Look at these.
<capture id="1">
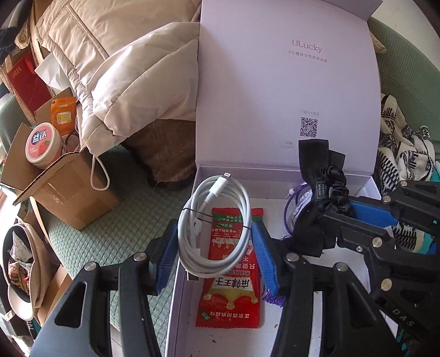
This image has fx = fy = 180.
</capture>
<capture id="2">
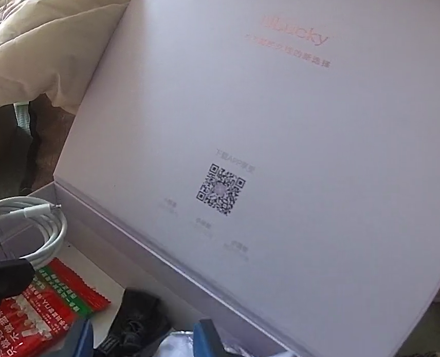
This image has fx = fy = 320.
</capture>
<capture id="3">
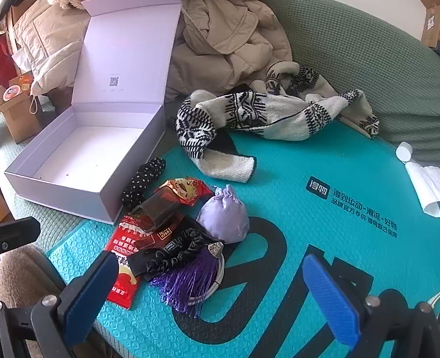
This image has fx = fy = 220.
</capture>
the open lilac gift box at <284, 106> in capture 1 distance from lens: 6.0 in
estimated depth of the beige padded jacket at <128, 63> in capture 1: 4.1 in
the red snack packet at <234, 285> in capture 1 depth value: 5.8 in
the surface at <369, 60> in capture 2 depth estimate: 5.3 in
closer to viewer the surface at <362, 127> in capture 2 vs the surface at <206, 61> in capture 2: The surface at <362, 127> in capture 2
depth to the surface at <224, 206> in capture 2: 5.9 in
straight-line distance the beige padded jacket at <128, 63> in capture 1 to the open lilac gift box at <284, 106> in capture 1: 5.7 in
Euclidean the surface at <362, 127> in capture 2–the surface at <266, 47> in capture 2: 2.4 in
